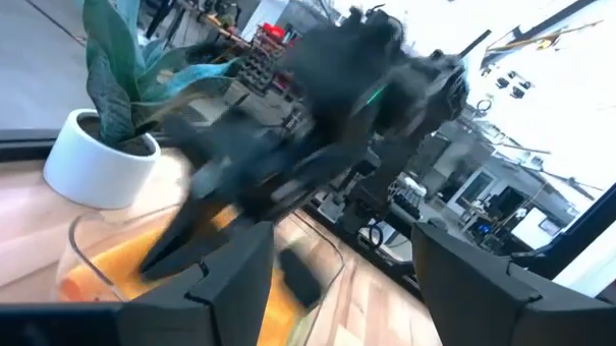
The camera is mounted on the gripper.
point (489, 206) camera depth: 340.2 centimetres
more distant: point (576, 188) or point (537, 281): Point (576, 188)
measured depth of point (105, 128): 35.0 centimetres
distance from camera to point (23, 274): 25.9 centimetres
